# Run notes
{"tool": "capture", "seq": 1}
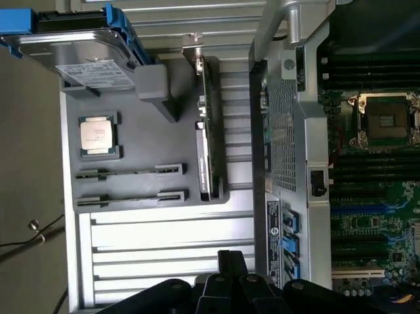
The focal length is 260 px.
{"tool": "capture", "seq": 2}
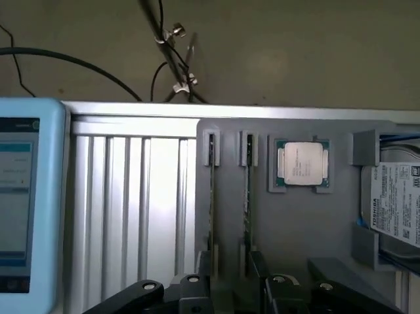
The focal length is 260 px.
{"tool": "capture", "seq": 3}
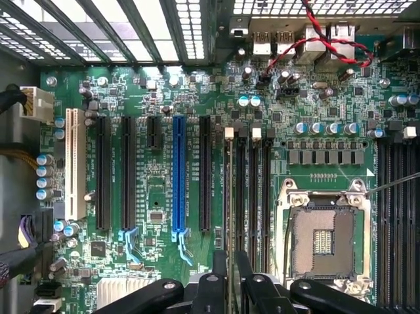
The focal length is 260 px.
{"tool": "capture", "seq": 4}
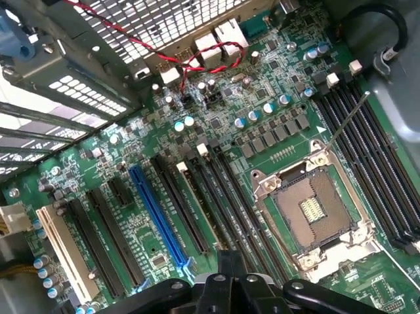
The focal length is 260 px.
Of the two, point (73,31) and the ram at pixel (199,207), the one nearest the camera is point (73,31).
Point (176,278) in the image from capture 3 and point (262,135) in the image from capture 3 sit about 0.136 metres from each other.
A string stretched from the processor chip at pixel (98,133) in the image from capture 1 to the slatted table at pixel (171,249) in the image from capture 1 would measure 0.188 metres.
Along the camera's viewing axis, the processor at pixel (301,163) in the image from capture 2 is 0.251 metres out.
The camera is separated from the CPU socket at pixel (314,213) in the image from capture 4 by 0.216 metres.
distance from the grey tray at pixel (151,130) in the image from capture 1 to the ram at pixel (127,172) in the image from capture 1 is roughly 0.066 metres
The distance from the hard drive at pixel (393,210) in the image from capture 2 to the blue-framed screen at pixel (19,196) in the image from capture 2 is 0.331 metres.
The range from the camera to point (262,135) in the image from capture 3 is 0.208 metres.
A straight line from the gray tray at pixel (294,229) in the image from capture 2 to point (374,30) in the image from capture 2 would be 1.255 metres long.
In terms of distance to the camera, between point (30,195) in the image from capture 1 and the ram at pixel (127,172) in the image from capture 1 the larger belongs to point (30,195) in the image from capture 1.
